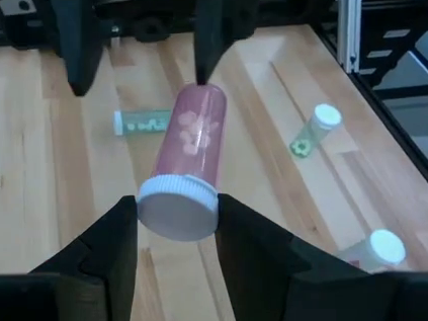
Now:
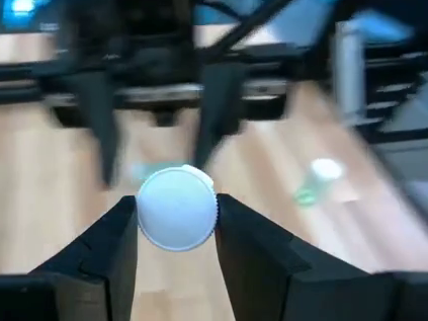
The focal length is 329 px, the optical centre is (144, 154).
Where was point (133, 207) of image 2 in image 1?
on the gripper
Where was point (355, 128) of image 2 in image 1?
[353, 75]
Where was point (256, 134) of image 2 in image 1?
[252, 77]
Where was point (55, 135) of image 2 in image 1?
[29, 81]
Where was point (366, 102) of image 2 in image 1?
[367, 49]
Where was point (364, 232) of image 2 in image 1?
[362, 183]
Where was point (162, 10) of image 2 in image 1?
out of view
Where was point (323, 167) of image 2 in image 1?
[323, 113]
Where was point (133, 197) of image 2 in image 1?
on the gripper
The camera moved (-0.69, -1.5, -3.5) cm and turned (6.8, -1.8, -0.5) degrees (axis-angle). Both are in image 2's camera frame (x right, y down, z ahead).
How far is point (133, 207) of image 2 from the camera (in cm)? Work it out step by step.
In image 1: it moves with the camera, so can't triangulate
Depth by eye: about 9.6 cm
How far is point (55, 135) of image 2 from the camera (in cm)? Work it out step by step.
In image 1: (29, 81)
Lens distortion: small
Without the rotation = (29, 81) rotated by (-6.8, 1.8, 0.5) degrees = (43, 121)
Disparity in y = 121 - 135 = -14 px
Pixels from centre = 121 - 154 = -33 px
Depth = (focal length * move down - pixels from centre * move ahead) / disparity = (329 * (-1.5) - (-33) * (-3.5)) / (-14) = (-493.5 - 115.5) / (-14) = -609 / (-14) = 43.5 cm
